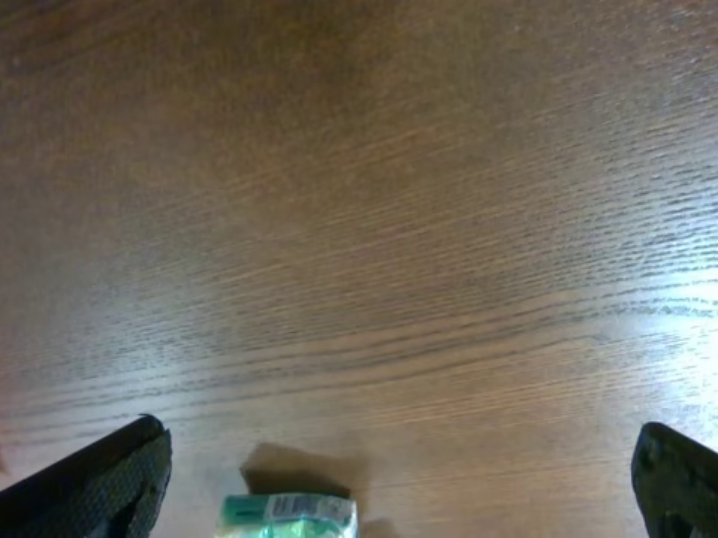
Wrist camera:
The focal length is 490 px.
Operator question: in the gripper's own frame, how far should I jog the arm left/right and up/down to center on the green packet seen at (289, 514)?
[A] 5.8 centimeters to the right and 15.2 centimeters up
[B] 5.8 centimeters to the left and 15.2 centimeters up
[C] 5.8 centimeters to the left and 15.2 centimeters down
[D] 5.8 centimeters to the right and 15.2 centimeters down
[C] 5.8 centimeters to the left and 15.2 centimeters down
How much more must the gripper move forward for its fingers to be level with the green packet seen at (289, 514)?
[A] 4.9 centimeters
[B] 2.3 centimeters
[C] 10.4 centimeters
[C] 10.4 centimeters
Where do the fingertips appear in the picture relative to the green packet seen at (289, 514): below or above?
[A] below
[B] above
[B] above
